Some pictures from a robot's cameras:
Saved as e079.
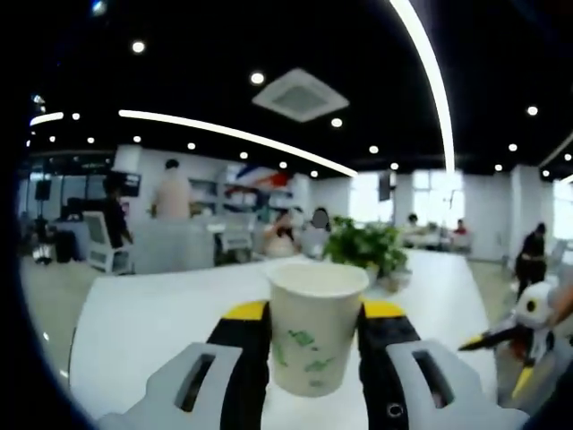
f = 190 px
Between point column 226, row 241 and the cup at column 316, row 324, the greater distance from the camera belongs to point column 226, row 241.
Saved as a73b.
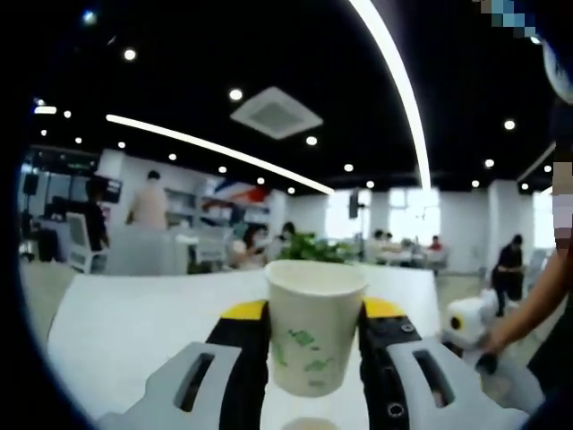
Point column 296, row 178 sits 509 centimeters from the camera.
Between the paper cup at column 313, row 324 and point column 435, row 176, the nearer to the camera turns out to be the paper cup at column 313, row 324.
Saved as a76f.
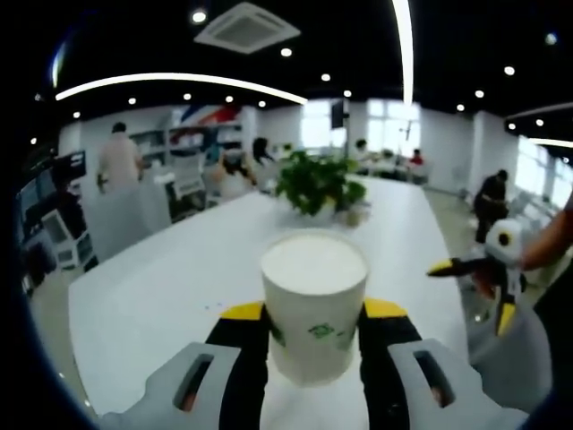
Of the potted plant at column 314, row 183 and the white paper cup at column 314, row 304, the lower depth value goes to the white paper cup.
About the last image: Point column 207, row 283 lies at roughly 46 centimeters from the camera.
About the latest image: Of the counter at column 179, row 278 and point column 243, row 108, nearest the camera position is the counter at column 179, row 278.
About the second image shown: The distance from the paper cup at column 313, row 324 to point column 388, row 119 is 325 centimeters.
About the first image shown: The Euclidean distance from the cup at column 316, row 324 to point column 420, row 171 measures 598 centimeters.
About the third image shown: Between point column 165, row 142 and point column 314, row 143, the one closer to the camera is point column 165, row 142.
